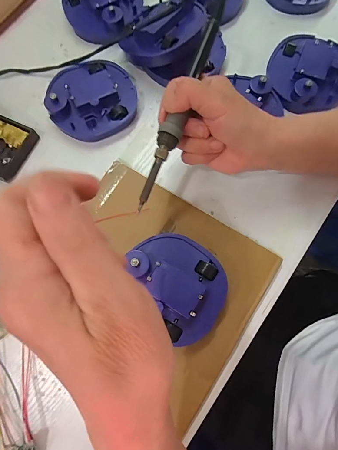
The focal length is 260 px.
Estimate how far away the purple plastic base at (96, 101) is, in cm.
32.1
